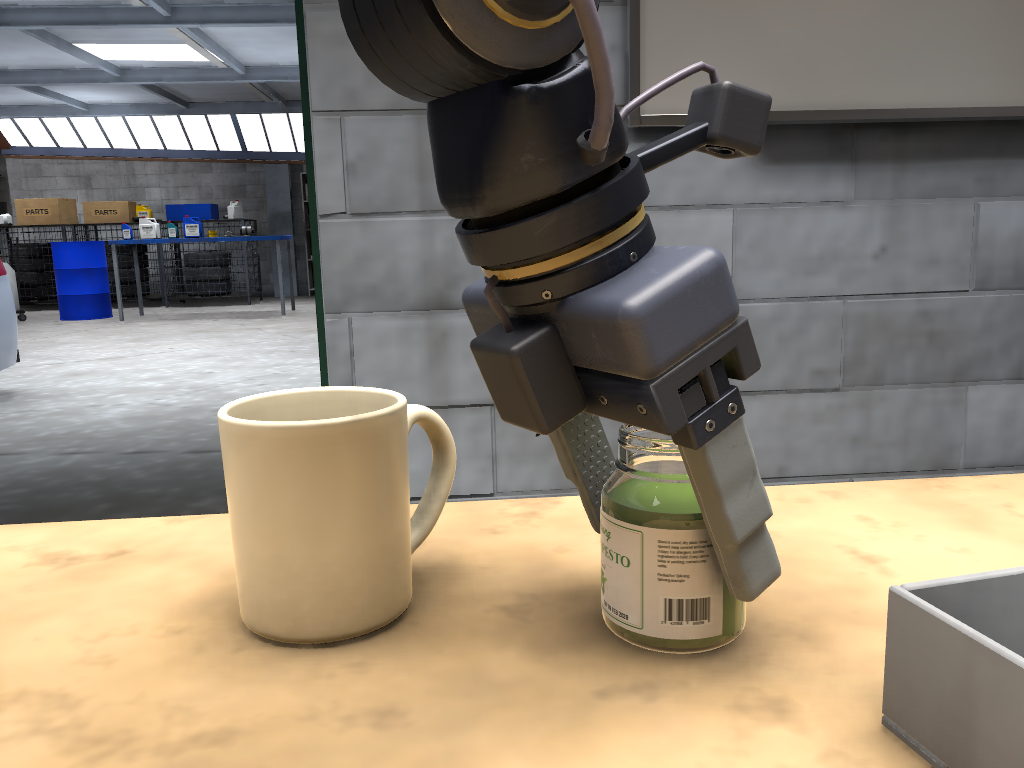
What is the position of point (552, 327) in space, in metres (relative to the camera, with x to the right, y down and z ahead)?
(0.014, -0.020, 0.292)

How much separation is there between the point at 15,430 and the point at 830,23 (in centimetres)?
414.7

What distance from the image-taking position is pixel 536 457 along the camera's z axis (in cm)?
173.8

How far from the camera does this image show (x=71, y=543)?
47.9 centimetres

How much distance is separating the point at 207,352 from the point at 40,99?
6732mm

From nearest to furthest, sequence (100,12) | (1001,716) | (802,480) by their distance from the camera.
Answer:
(1001,716)
(802,480)
(100,12)

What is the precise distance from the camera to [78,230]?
38.277 feet

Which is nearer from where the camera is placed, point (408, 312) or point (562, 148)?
point (562, 148)

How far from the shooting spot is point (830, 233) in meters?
1.703

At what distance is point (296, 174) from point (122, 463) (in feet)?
33.403

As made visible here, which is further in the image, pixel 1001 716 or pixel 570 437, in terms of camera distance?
pixel 570 437

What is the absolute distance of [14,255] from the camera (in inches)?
463.51

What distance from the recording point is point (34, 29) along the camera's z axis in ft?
24.265

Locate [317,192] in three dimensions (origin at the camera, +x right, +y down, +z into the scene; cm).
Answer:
(-37.0, -36.4, 161.3)

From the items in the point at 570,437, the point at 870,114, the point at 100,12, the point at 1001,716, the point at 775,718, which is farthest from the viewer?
the point at 100,12

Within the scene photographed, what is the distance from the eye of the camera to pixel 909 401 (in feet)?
5.835

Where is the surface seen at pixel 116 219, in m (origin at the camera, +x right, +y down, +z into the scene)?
(-5.531, -2.301, 11.851)

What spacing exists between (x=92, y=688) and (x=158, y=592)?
88 millimetres

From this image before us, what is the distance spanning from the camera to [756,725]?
28.7 centimetres

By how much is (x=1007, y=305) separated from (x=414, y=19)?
1845mm

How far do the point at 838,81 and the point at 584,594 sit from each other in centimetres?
153.1

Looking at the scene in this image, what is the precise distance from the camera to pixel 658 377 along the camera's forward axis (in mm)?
270

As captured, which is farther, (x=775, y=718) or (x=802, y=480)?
(x=802, y=480)
